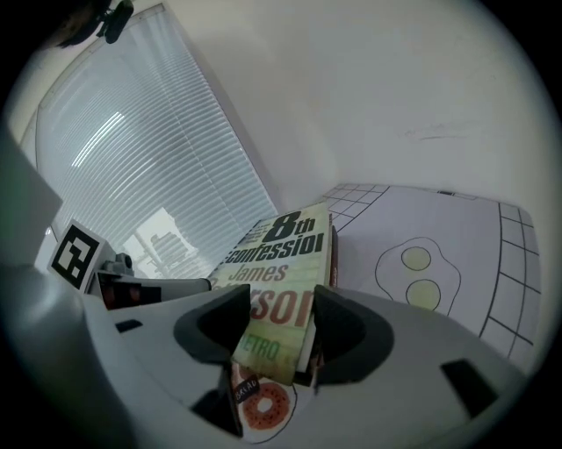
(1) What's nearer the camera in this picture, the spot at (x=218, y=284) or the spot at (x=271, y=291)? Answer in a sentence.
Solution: Between the spot at (x=218, y=284) and the spot at (x=271, y=291), the one that comes first in depth is the spot at (x=271, y=291).
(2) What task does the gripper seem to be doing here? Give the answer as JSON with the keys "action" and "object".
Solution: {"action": "grasp", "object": "book"}
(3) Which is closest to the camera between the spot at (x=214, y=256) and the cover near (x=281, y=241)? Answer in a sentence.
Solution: Between the spot at (x=214, y=256) and the cover near (x=281, y=241), the one that comes first in depth is the cover near (x=281, y=241).
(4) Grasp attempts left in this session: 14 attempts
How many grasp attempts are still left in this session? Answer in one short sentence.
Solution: There are 14 attempts left in this session.
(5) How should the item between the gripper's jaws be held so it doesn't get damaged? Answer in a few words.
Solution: Firmly, without bending its pages
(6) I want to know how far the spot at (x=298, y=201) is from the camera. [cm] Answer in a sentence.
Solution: In this image, the depth of the spot at (x=298, y=201) is roughly 48.4 cm.
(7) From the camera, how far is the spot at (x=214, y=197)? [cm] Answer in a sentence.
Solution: Relative to the camera, the spot at (x=214, y=197) sits at a depth of 42.9 cm.
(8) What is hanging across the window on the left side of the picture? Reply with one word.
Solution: Blinds
